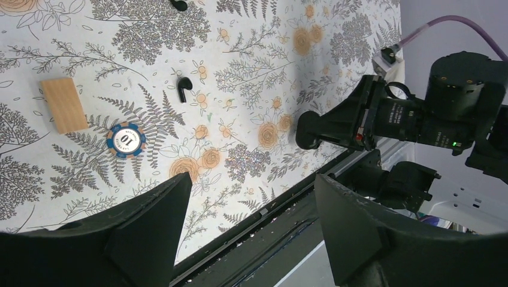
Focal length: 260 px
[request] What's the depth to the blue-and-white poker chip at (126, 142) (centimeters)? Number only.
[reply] 28.6
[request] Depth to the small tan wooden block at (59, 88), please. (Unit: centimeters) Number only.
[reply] 23.7
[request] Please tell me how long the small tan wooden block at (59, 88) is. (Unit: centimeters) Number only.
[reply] 5.0
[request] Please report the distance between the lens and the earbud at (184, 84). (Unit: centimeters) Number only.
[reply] 31.3
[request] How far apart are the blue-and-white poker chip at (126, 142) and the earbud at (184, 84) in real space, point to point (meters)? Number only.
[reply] 0.096
